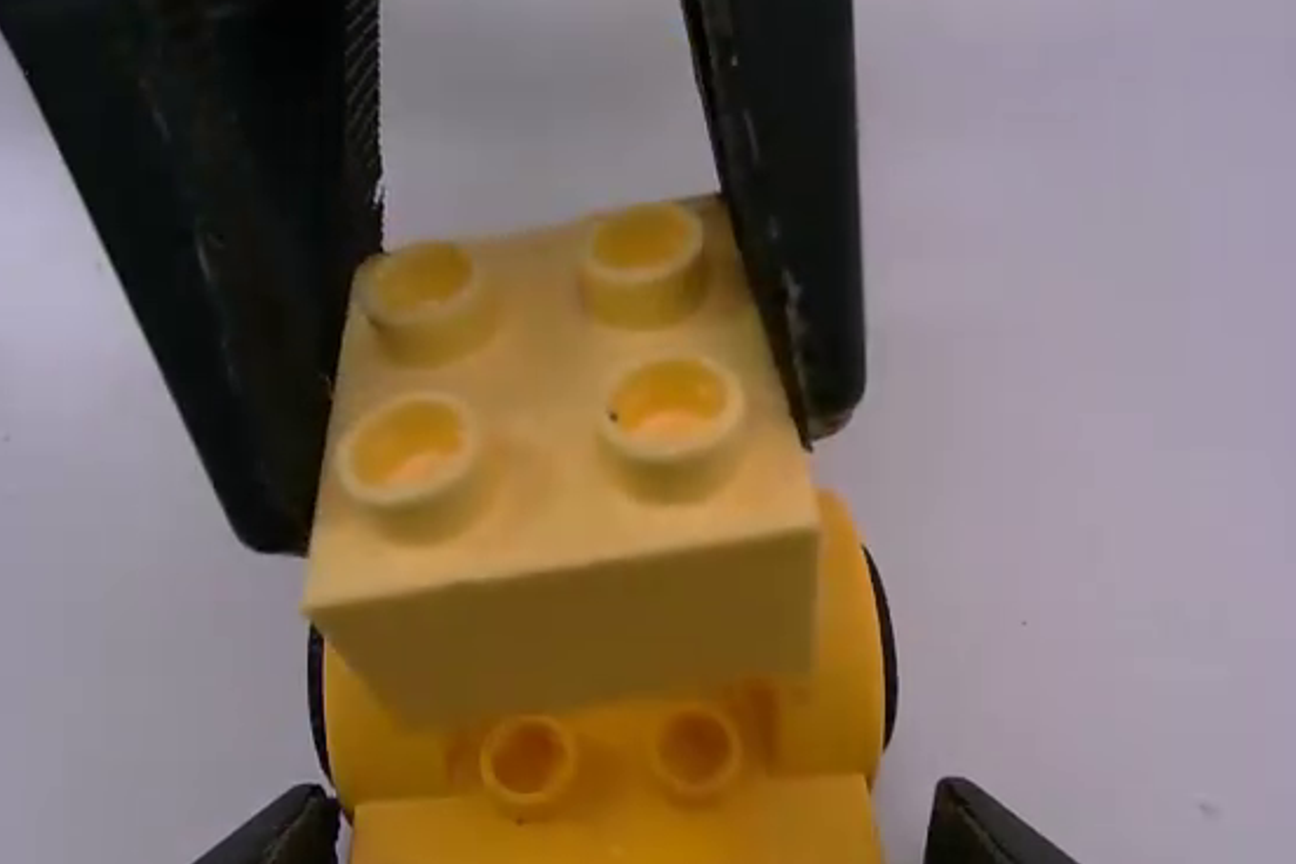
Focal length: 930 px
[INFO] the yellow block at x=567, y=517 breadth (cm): 3.1
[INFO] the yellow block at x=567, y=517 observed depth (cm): 5.7
